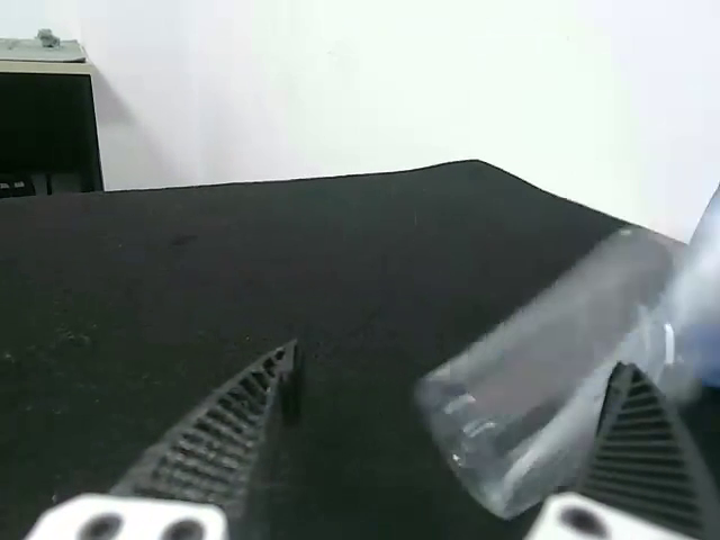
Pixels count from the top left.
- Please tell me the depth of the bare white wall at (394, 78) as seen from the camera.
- 61 cm.
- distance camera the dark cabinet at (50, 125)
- 135 cm.
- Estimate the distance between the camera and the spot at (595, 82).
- 40 cm.
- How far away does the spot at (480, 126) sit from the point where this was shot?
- 51 cm.
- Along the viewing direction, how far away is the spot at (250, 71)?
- 94 cm.
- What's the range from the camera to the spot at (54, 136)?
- 137 cm.
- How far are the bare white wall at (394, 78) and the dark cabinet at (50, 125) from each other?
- 114 cm.
